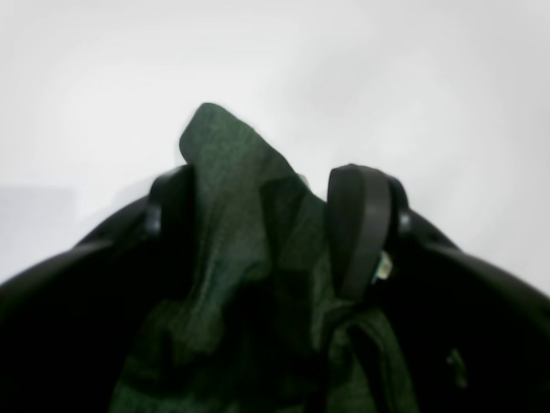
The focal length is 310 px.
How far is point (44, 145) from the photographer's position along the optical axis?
9.9 cm

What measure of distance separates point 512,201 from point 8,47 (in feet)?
0.70

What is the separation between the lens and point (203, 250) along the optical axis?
9.9 cm

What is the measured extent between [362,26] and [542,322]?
12.4cm

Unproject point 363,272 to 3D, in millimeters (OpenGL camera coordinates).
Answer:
(24, -18, -84)

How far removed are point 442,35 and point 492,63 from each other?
0.106ft

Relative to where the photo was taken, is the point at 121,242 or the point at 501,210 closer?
the point at 121,242

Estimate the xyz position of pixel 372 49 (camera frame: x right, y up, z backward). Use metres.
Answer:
(0.041, 0.066, -0.132)

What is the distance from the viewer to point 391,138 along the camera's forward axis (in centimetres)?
13.4

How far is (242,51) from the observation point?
11.6cm

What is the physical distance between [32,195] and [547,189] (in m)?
0.23

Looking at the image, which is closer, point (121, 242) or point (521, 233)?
point (121, 242)

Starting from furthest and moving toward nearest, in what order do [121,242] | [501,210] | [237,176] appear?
[501,210]
[237,176]
[121,242]

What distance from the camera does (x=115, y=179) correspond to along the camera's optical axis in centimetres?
10.4

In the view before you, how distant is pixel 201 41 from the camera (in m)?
0.11

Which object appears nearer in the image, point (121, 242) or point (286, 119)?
point (121, 242)

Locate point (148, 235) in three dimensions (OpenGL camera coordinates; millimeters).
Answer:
(-32, -7, -79)

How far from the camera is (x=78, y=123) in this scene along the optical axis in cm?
10.1

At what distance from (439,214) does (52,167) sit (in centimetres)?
15.3

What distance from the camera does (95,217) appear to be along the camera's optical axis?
10.3 cm

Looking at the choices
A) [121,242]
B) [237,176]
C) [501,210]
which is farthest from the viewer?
[501,210]

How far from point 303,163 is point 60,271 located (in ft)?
0.28

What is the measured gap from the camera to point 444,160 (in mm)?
142
